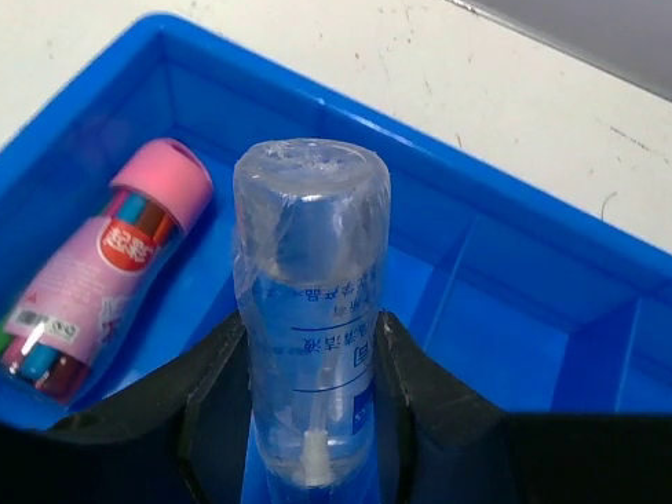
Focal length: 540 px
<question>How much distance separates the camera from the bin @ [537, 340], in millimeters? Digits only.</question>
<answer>287</answer>
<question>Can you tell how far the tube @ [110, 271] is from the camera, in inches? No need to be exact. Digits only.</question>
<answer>9</answer>
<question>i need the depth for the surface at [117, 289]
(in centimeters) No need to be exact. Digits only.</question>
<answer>22</answer>
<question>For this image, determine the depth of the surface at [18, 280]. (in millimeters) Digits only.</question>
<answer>221</answer>
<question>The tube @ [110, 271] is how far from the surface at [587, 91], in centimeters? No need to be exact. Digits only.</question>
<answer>34</answer>
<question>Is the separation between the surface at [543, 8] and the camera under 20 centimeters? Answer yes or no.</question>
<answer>No.</answer>
